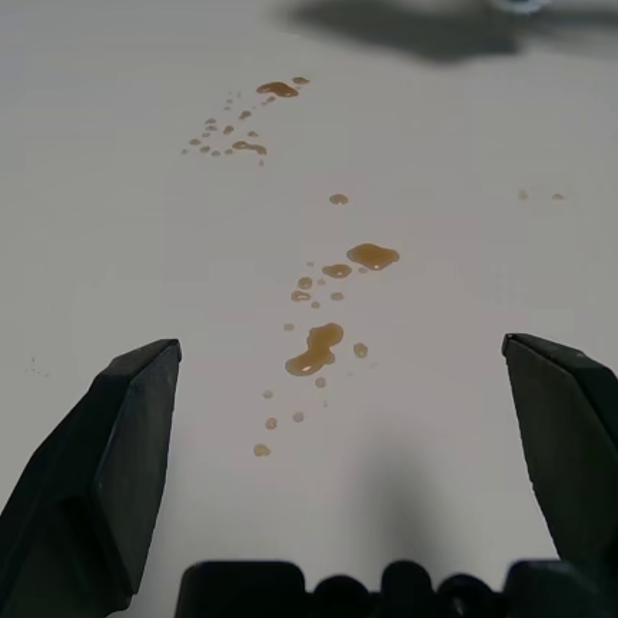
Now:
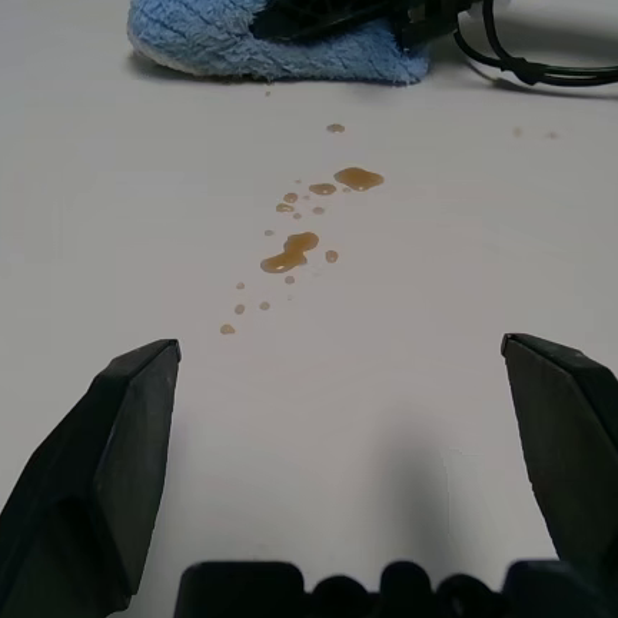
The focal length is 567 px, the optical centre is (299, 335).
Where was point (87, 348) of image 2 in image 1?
hidden
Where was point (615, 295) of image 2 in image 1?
out of view
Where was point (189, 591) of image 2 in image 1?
on the gripper
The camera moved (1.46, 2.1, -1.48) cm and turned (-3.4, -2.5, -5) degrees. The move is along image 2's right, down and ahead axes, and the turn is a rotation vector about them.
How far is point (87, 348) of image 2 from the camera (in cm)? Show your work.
In image 1: hidden, so can't triangulate
Depth ≈ 21.1 cm
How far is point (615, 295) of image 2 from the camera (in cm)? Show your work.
In image 1: out of view, so can't triangulate
Depth ≈ 23.3 cm
